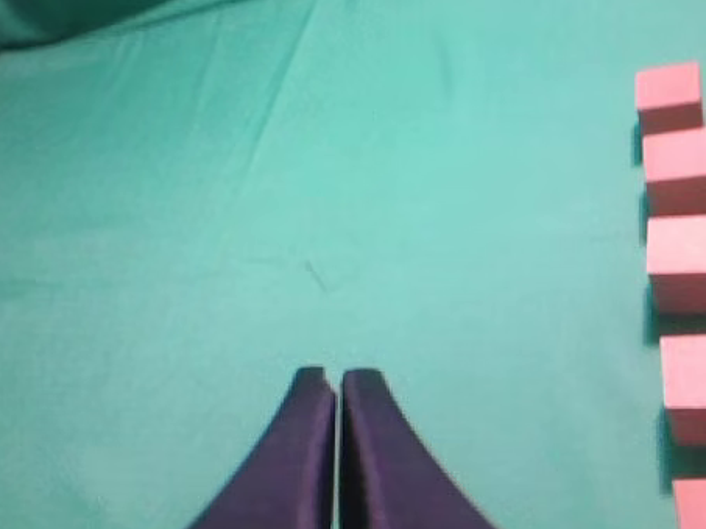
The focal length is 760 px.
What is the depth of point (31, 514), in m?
0.40
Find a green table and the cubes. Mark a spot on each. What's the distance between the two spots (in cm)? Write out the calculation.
Green table: at (150, 317), depth ≈ 46.9 cm
Cubes: at (686, 266), depth ≈ 31.3 cm
Offset across the image ≈ 26.1 cm
Depth offset = 46.9 - 31.3 = 15.6 cm
Total distance = sqrt(offset across the image^2 + depth offset^2) = sqrt(26.1^2 + 15.6^2) = 30.4 cm
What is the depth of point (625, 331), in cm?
33.1
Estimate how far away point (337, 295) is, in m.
0.42
